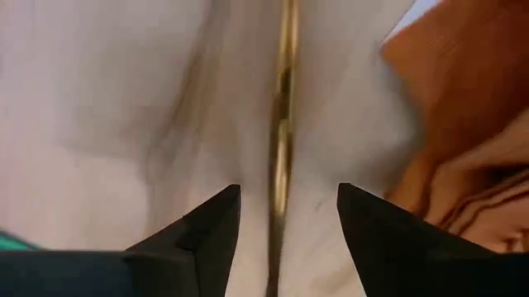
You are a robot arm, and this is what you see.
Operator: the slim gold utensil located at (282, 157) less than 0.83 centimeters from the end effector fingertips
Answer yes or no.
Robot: No.
